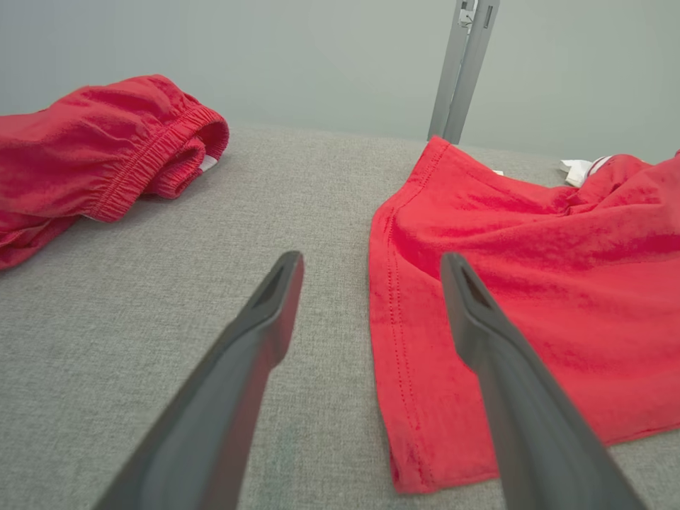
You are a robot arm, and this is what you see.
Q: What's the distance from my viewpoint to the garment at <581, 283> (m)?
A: 0.213 m
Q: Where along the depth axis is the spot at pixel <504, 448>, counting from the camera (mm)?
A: 63 mm
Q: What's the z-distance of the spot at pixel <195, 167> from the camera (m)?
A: 0.270 m
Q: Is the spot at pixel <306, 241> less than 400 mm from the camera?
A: yes
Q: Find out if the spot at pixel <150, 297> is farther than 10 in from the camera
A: no
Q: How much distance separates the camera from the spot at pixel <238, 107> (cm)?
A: 70.6 cm
